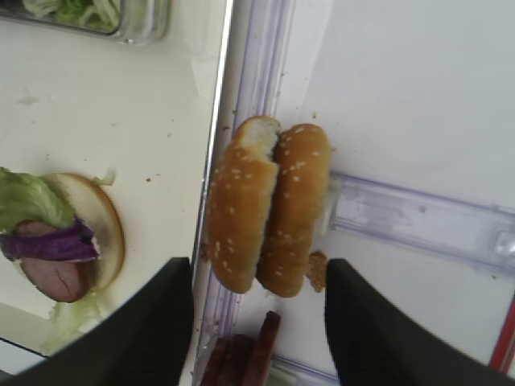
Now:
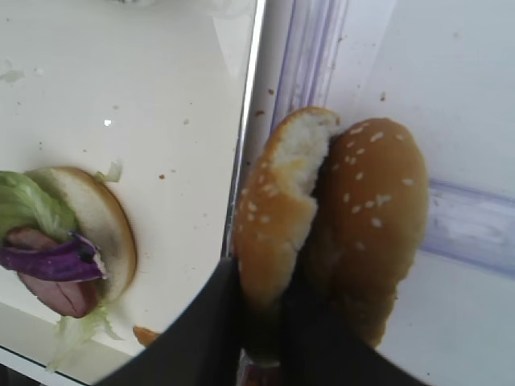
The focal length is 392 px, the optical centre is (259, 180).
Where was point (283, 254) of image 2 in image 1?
moved
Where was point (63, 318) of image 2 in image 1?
[57, 304]
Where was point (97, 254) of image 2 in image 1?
[95, 237]
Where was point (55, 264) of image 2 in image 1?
[60, 245]
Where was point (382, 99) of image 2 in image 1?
[314, 117]
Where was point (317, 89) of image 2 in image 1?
[267, 110]
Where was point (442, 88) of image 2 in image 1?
[353, 108]
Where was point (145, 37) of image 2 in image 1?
[140, 71]
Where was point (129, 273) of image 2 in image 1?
[118, 263]
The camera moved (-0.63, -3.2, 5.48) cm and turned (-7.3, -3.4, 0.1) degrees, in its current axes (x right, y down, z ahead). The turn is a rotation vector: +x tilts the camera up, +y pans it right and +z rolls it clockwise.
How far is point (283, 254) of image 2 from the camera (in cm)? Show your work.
In image 1: it moved, so can't triangulate
Depth by eye ≈ 9.5 cm
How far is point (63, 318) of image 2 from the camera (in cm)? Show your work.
In image 1: (57, 304)
Lens distortion: small
Corrected for the turn = (57, 304) rotated by (7.3, 3.4, -0.1) degrees = (91, 249)
Disparity in y = 249 − 318 = -69 px
Pixels from centre = 249 − 180 = 69 px
Depth = (focal length × move down − pixels from centre × move ahead) ÷ disparity = (392 × (-3.2) − 69 × 5.48) ÷ (-69) = (-1254.4 − 378.12) ÷ (-69) = -1632.52 ÷ (-69) = 23.7 cm
